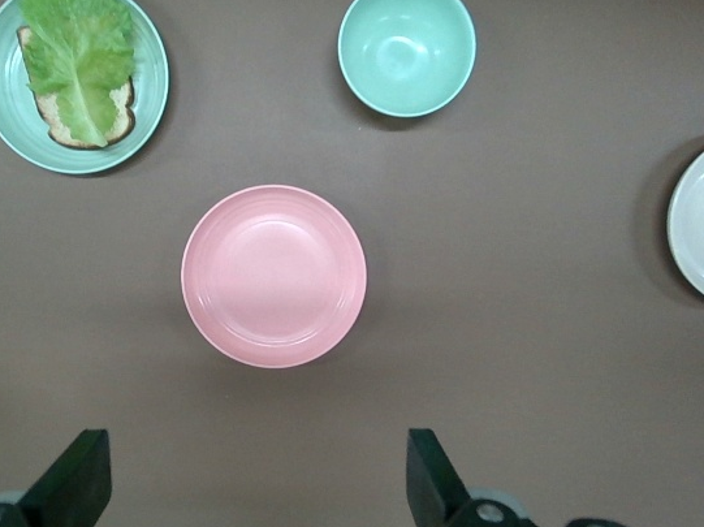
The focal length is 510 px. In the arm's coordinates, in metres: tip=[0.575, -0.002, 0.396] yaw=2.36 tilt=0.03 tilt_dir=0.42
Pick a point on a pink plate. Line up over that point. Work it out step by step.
Pink plate: at (275, 263)
Going straight down, the gripper lands at: (286, 264)
Gap right in the picture: about -0.013 m
Gap up in the picture: about 0.001 m
Picture right, in the arm's axes = (cos(yaw), sin(yaw)) = (cos(2.36), sin(2.36)) = (-0.710, 0.704)
Picture up, in the arm's axes = (-sin(yaw), cos(yaw)) = (-0.704, -0.710)
Move = gap right * picture right + gap up * picture up = -0.013 * (-0.710, 0.704) + 0.001 * (-0.704, -0.710) = (0.009, -0.010) m
Goal = tip + move = (0.575, -0.002) + (0.009, -0.010) = (0.584, -0.012) m
Distance to move = sqrt(0.009^2 + (-0.010)^2) = 0.013 m
Lined up to begin with (within 0.02 m)? 0.013 < 0.02, so yes
